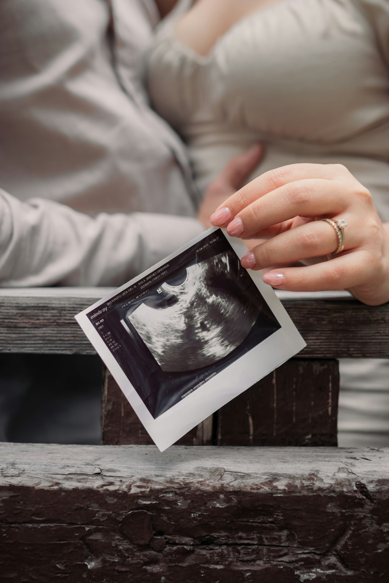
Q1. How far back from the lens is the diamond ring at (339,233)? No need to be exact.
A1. The depth is 30 cm.

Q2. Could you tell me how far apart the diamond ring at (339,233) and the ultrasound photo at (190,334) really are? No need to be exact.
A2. Around 11 cm.

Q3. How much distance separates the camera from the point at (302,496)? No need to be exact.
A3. Close to 28 cm.

